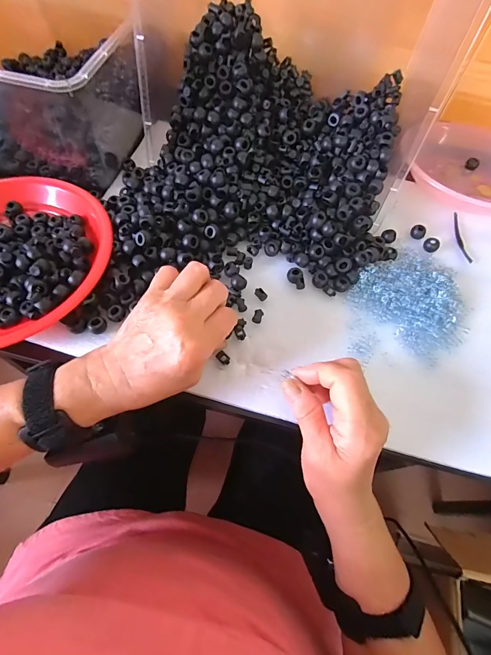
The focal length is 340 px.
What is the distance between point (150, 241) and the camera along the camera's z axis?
36.5 centimetres

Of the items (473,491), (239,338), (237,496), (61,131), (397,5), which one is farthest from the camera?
(473,491)

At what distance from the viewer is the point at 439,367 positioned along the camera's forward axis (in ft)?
1.118

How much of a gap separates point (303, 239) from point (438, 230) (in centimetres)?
18.2

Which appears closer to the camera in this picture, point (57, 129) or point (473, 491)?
point (57, 129)

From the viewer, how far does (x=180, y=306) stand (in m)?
0.269

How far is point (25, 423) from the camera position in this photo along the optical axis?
24.5 cm

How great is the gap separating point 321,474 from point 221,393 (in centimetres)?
11.7

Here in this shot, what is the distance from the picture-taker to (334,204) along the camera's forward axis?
393mm

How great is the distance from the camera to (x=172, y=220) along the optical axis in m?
0.382

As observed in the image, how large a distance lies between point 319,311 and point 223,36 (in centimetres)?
34.3

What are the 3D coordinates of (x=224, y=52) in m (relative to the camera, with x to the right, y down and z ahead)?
(-0.024, -0.327, 0.405)

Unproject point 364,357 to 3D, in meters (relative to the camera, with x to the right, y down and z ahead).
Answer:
(0.121, 0.031, 0.344)

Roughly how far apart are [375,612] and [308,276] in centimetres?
30.4

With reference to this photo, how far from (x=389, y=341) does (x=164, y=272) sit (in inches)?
9.27

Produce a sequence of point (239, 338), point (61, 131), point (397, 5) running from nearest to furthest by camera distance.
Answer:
point (239, 338) → point (397, 5) → point (61, 131)

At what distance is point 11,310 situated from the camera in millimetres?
335

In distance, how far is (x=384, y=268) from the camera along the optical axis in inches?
15.22

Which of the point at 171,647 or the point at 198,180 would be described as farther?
the point at 198,180

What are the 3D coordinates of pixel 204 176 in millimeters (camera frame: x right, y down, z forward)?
(-47, -172, 389)

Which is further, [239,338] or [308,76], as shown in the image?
[308,76]

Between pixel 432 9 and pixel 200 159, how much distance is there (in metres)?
0.287

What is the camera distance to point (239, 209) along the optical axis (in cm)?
38.9
